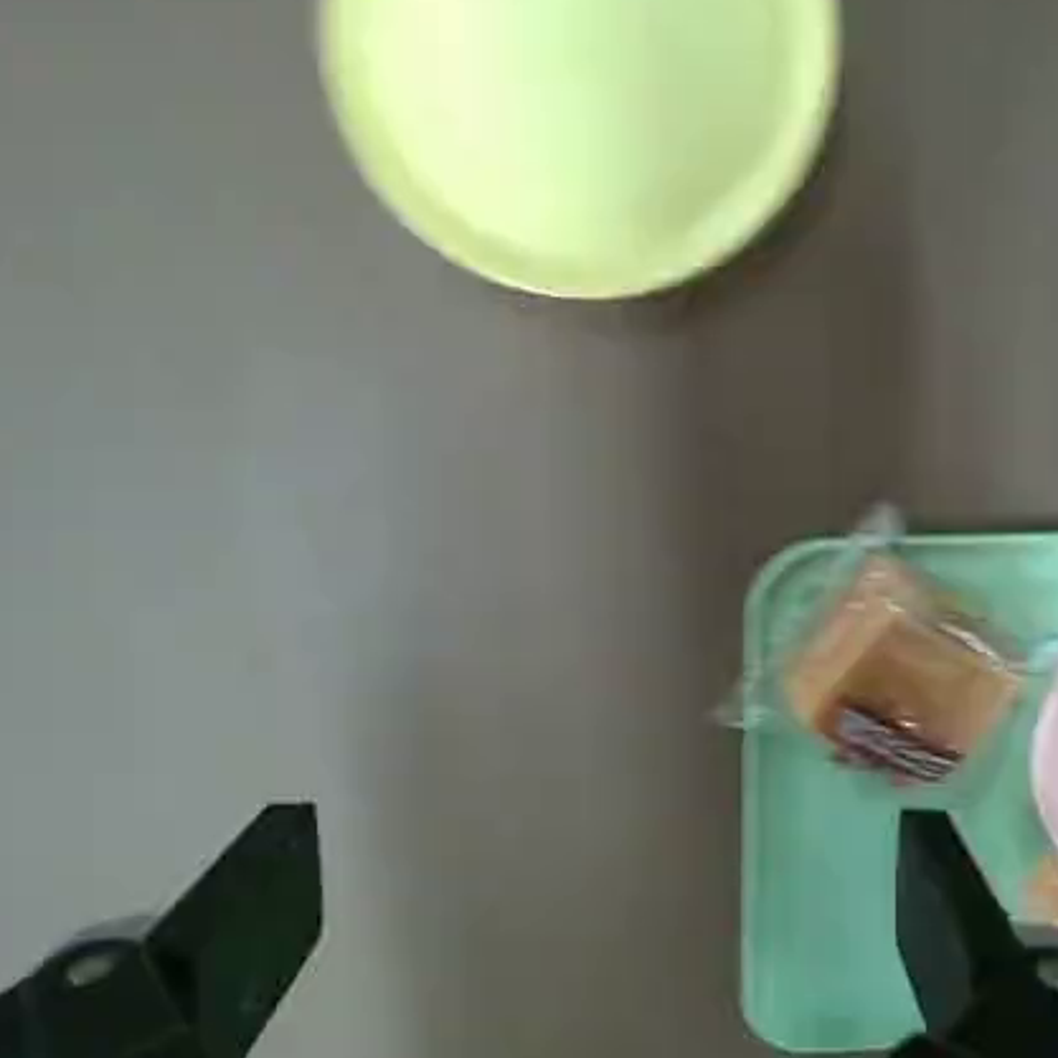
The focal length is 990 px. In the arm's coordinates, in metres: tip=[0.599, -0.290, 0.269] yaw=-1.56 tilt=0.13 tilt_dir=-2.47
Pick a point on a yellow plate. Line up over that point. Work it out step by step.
Yellow plate: at (579, 69)
Going straight down, the gripper lands at: (607, 480)
Error right in the picture ~ -0.006 m
Error up in the picture ~ 0.162 m
Picture right, in the arm's axes = (cos(yaw), sin(yaw)) = (cos(-1.56), sin(-1.56)) = (0.011, -1.000)
Picture up, in the arm's axes = (-sin(yaw), cos(yaw)) = (1.000, 0.011)
Move = error right * picture right + error up * picture up = -0.006 * (0.011, -1.000) + 0.162 * (1.000, 0.011) = (0.162, 0.008) m
Goal = tip + move = (0.599, -0.290) + (0.162, 0.008) = (0.761, -0.282) m
Length of the move = sqrt(0.162**2 + 0.008**2) = 0.162 m
Lined up before moving (within 0.02 m)? 0.162 >= 0.02, so no
